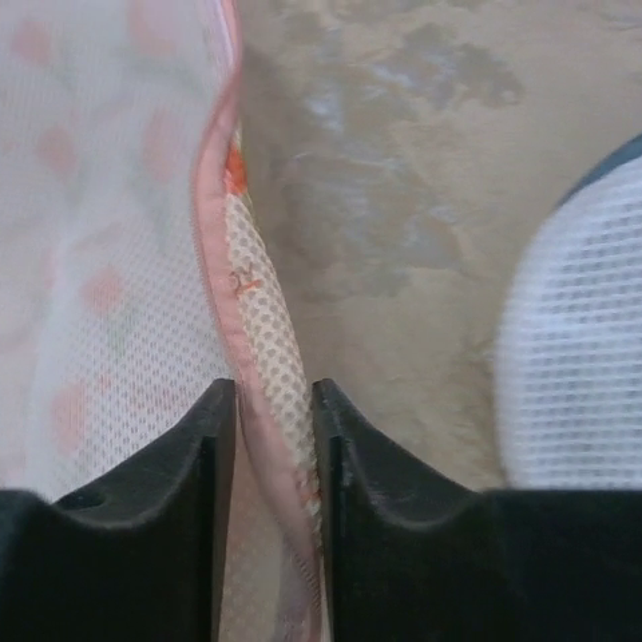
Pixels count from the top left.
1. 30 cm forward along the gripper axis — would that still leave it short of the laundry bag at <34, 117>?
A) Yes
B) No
B
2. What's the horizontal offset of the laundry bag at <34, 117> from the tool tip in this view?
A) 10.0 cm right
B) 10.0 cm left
B
